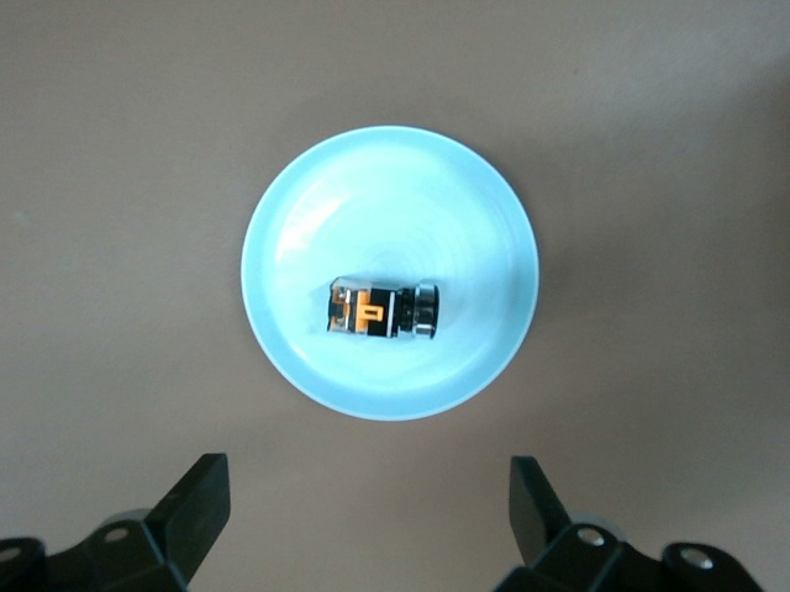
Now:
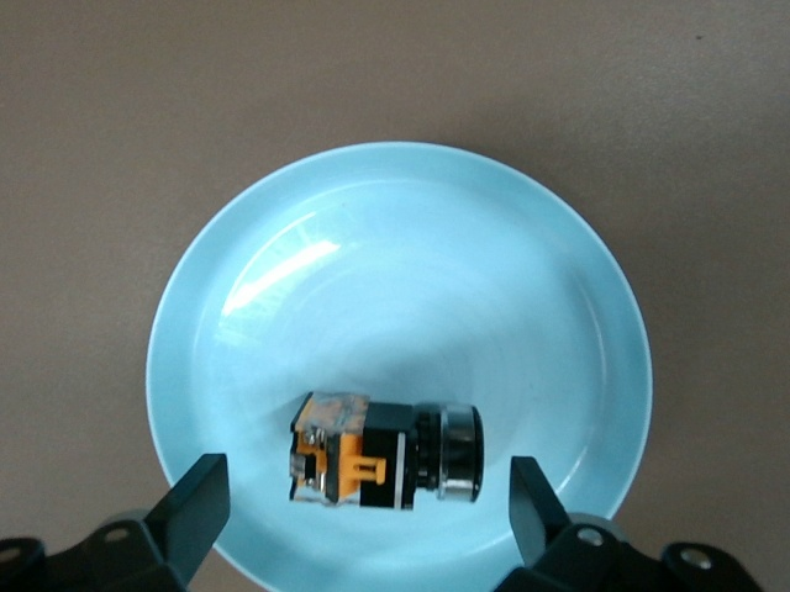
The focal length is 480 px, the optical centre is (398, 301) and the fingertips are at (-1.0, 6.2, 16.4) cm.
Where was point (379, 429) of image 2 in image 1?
[380, 289]
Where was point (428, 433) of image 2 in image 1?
[408, 297]
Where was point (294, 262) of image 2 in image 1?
[331, 197]
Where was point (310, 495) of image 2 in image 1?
[339, 328]
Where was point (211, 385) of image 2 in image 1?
[277, 271]
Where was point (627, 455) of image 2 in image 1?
[521, 323]
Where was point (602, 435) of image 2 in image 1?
[510, 313]
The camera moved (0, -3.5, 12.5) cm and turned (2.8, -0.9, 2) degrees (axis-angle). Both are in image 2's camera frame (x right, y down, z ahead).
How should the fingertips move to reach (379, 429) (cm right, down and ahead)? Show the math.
Match in image 1: (380, 289)
Lens distortion: small
With the camera's turn undone = (380, 289) rotated by (-2.8, 0.9, -2) degrees = (388, 313)
Disparity in y = 313 − 429 = -116 px
Pixels from centre = 313 − 301 = 12 px
Depth = (focal length × move down − pixels from centre × move ahead) / disparity = (480 × (-3.5) − 12 × 12.5) / (-116) = (-1680 − 150) / (-116) = -1830 / (-116) = 15.8 cm
Right of the camera = (x − centre x) × depth / focal length = (379 − 398) × 15.8 / 480 = -0.6 cm
Down from the camera = (y − centre y) × depth / focal length = (429 − 301) × 15.8 / 480 = 4.2 cm
Offset = (right, down, depth) − fingertips = (-0.6, 4.2, 15.8) − (-1.0, 6.2, 16.4) = (0.4, -2.0, -0.6) cm
Would closing now pinch that exact spot? no
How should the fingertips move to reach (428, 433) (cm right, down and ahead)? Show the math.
Match in image 1: (408, 297)
Lens distortion: small
With the camera's turn undone = (408, 297) rotated by (-2.8, 0.9, -2) degrees = (416, 320)
Disparity in y = 320 − 433 = -113 px
Pixels from centre = 320 − 301 = 19 px
Depth = (focal length × move down − pixels from centre × move ahead) / disparity = (480 × (-3.5) − 19 × 12.5) / (-113) = (-1680 − 237.5) / (-113) = -1917.5 / (-113) = 17.0 cm
Right of the camera = (x − centre x) × depth / focal length = (428 − 398) × 17.0 / 480 = 1.1 cm
Down from the camera = (y − centre y) × depth / focal length = (433 − 301) × 17.0 / 480 = 4.7 cm
Offset = (right, down, depth) − fingertips = (1.1, 4.7, 17.0) − (-1.0, 6.2, 16.4) = (2.1, -1.5, 0.6) cm
Would closing now pinch that exact spot? maybe
